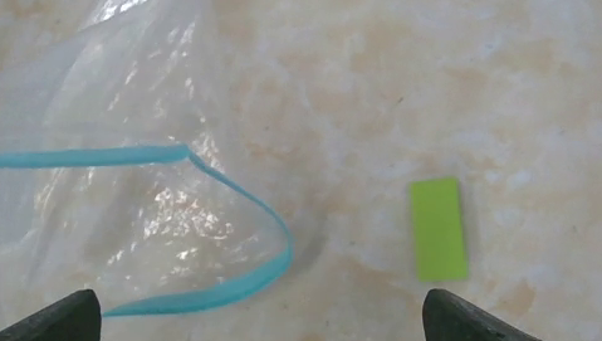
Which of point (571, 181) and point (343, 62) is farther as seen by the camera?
point (343, 62)

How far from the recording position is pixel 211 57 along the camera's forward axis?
0.375 meters

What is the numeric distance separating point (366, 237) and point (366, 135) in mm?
62

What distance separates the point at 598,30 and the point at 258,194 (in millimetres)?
215

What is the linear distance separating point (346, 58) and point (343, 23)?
0.026 m

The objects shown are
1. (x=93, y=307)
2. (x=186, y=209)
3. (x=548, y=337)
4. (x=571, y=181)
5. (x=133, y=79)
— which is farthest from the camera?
(x=133, y=79)

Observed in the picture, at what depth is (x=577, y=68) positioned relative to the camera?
0.316m

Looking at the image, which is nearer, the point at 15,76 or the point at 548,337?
the point at 548,337

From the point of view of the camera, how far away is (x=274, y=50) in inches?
14.38

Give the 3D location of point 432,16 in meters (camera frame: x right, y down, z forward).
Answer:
(0.080, -0.093, 0.348)

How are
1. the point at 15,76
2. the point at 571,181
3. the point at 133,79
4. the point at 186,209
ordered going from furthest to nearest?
the point at 15,76, the point at 133,79, the point at 186,209, the point at 571,181

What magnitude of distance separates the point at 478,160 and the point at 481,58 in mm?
64

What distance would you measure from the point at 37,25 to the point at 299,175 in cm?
25.1

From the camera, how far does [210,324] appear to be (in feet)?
1.022

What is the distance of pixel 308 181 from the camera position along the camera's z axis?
329 mm

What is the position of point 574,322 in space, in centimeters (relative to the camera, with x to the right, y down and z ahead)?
(13.7, 7.6, 27.1)

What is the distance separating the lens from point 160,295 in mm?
324

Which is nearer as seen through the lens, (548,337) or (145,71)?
(548,337)

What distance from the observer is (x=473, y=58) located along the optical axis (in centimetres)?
33.3

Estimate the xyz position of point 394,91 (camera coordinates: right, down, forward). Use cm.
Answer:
(5.5, -4.7, 33.7)

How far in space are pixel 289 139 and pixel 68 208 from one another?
15.8 cm

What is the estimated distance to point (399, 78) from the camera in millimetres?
339

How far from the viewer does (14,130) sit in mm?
393
